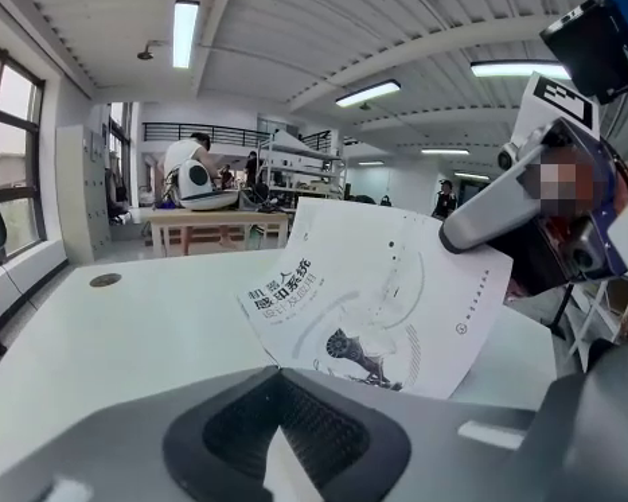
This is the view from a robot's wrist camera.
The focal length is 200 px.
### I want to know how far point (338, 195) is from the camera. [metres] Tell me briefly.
From where the picture was taken, point (338, 195) is about 4.893 m away.

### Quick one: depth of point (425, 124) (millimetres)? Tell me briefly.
Seen from the camera, point (425, 124) lies at a depth of 3995 mm.

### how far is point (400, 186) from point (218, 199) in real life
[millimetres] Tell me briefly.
distance from point (218, 199) to point (400, 186) is roughly 5879 mm

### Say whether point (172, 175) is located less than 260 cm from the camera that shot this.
yep

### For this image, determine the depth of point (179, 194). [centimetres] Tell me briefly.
Point (179, 194) appears at a camera distance of 141.3 cm.

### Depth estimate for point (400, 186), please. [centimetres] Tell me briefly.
Seen from the camera, point (400, 186) lies at a depth of 597.9 cm.

